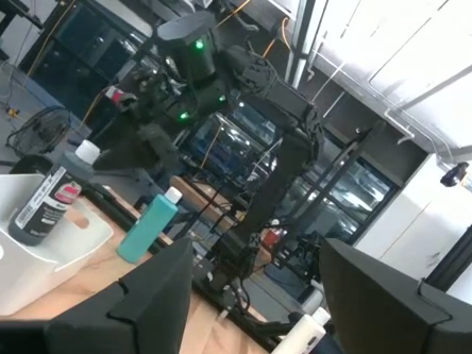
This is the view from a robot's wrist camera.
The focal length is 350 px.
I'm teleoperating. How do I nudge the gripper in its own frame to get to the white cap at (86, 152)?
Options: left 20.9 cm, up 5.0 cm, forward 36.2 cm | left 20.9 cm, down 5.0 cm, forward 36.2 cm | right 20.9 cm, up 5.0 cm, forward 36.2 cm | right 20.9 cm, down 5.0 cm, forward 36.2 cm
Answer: left 20.9 cm, down 5.0 cm, forward 36.2 cm
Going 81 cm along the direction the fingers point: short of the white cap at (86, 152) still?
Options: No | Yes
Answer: No
